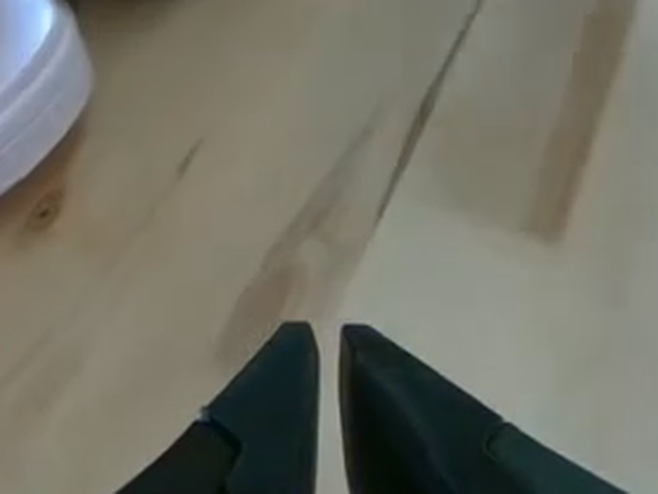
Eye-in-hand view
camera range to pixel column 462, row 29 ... 0.246 m
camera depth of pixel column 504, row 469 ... 0.067 m
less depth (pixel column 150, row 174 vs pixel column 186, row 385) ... pixel column 186, row 385
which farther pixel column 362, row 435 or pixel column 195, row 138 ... pixel column 195, row 138
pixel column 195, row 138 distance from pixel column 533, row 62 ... 0.105 m
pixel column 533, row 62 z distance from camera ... 0.238 m
